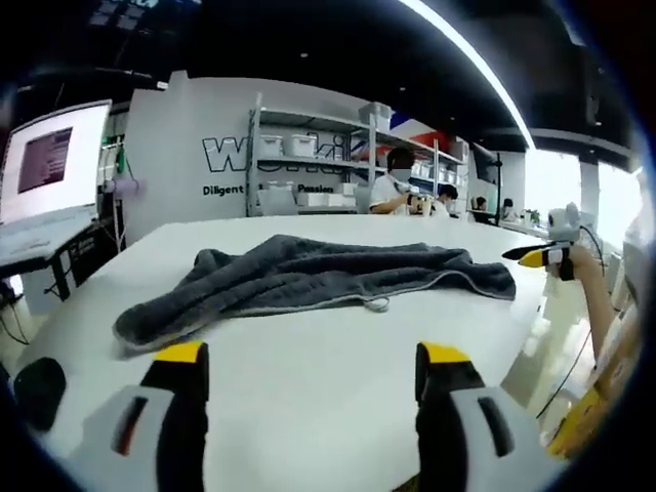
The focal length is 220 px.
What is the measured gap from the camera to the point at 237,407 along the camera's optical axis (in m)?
0.121

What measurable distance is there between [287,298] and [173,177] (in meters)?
2.677

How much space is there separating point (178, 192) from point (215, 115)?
1089 mm

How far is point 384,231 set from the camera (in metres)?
0.836

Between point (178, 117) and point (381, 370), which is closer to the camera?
point (381, 370)

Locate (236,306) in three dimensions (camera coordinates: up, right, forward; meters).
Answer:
(-0.075, -0.105, 0.248)

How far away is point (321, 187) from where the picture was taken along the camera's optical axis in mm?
3075

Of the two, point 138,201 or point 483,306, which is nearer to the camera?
point 483,306

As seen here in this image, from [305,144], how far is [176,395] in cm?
238.7

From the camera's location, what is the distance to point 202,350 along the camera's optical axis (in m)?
0.091

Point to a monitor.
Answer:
(51,159)

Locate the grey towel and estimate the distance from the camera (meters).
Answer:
(309,282), 0.322 meters

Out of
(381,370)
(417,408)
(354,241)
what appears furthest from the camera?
(354,241)

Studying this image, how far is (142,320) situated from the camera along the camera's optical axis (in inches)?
6.42

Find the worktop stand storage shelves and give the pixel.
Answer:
(338, 165)

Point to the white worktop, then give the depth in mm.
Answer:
(309, 411), 126 mm

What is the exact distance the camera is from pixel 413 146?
3.113 metres

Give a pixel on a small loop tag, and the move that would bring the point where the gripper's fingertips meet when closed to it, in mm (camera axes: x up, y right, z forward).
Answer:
(377, 302), offset (-29, 83, 167)

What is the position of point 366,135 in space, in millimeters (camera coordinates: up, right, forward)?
(1717, 706, 2978)

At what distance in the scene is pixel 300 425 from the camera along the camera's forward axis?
112 millimetres

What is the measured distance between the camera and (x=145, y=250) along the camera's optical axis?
1.581 feet

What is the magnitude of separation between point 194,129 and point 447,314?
2.964 m
